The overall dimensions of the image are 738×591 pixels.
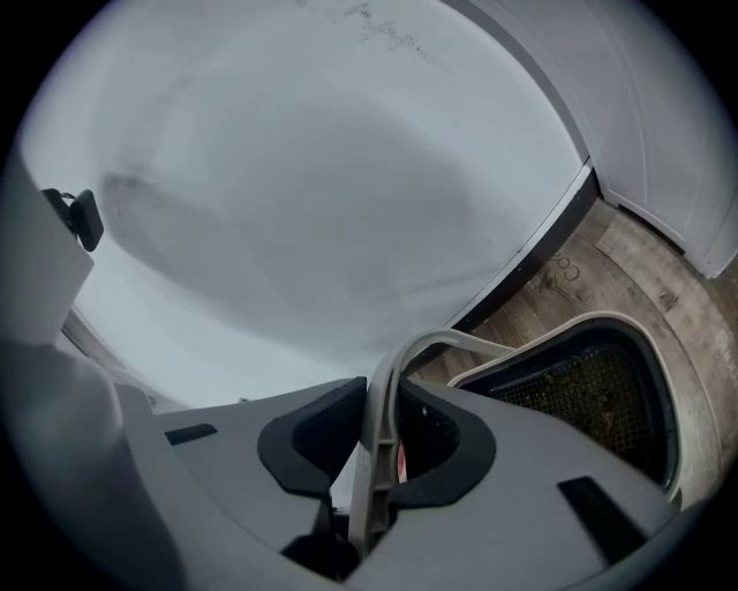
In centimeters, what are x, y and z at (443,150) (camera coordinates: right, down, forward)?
(8.7, -17.1, 16.8)

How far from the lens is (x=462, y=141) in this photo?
159 millimetres

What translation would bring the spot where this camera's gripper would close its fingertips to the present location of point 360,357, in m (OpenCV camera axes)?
(-0.025, 0.133, 0.367)

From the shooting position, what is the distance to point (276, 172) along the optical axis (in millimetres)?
173

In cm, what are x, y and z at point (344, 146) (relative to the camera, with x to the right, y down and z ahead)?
(-3.1, -16.6, 16.3)

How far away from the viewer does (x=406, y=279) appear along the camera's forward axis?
30.4 cm

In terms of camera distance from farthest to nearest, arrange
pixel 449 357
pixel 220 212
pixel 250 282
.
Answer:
pixel 449 357
pixel 250 282
pixel 220 212

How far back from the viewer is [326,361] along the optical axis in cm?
47.6

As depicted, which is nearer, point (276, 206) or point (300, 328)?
point (276, 206)

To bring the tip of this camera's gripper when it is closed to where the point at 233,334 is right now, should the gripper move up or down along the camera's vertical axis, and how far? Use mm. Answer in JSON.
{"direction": "down", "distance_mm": 55}

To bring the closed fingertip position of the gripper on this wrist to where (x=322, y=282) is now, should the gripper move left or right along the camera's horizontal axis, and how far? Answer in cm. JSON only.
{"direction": "left", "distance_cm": 7.7}

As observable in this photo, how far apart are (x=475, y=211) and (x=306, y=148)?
0.24m

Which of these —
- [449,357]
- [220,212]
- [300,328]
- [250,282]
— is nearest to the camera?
[220,212]

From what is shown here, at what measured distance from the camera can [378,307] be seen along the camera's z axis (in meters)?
0.34

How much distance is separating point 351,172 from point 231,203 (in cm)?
17.0

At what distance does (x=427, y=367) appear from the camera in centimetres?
55.0

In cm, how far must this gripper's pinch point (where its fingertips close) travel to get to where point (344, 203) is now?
19.8

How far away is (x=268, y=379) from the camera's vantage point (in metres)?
0.55

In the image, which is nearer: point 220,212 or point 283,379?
point 220,212

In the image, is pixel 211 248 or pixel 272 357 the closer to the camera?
pixel 211 248

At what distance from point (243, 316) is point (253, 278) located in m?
0.12

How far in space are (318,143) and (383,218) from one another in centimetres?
12.4

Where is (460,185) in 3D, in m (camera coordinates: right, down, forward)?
(0.120, -0.143, 0.198)

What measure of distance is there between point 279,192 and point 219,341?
45.1 centimetres

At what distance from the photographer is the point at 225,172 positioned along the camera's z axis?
15.8 cm

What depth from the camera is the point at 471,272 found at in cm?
30.4

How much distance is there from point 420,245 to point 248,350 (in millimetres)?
510
